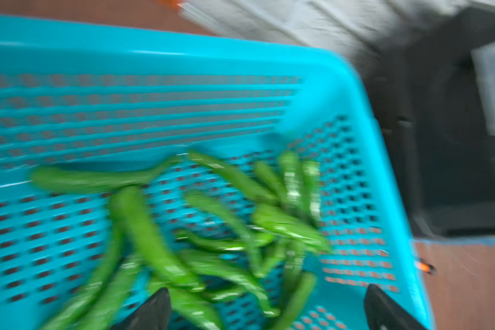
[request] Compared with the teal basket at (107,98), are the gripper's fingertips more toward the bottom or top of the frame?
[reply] Bottom
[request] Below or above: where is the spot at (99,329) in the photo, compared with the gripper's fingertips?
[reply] Below
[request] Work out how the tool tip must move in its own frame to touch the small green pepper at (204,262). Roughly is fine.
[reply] Left: 0.06 meters, then down: 0.05 meters, then forward: 0.06 meters
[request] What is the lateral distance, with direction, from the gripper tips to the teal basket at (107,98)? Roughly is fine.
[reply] Left: 0.10 meters
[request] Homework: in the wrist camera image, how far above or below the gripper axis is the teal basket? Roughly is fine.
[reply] Up: 0.07 meters
